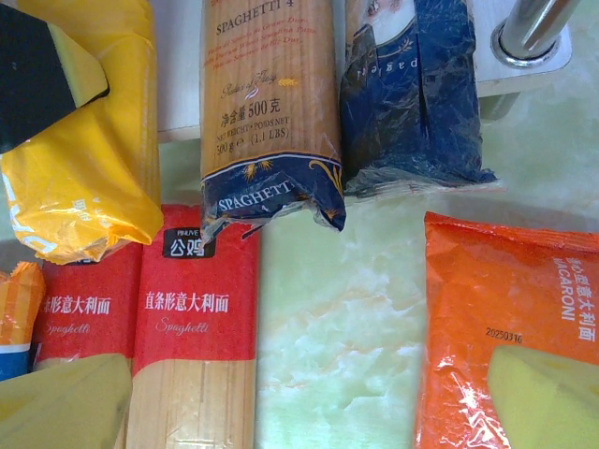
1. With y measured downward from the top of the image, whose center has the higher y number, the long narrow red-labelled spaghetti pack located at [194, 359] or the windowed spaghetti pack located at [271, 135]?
the long narrow red-labelled spaghetti pack
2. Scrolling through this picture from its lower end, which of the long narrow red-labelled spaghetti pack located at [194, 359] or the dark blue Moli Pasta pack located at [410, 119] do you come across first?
the long narrow red-labelled spaghetti pack
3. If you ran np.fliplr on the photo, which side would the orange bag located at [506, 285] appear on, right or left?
left
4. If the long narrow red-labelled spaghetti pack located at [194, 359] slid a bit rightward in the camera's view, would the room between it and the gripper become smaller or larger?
smaller
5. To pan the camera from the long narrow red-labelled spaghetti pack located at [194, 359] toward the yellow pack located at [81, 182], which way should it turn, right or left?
left
